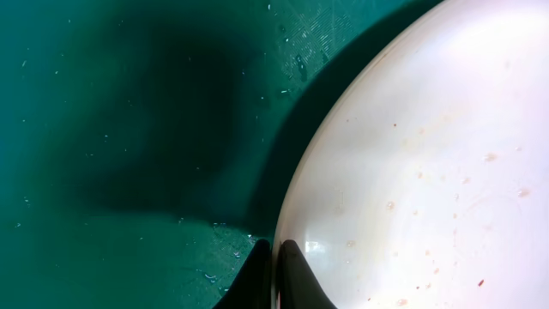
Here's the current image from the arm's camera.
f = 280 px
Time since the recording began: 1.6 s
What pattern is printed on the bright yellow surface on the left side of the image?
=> The surface on the left is not bright yellow but dark teal, and no printed pattern is visible on it.
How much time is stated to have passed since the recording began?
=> The stated time since the recording began is 1.6 seconds.
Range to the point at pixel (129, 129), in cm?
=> 8.7
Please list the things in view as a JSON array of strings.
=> ["white plate", "teal surface with droplets", "black gripper tips"]
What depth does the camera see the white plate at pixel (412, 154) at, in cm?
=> 10.0
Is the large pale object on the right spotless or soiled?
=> Soiled with small spots
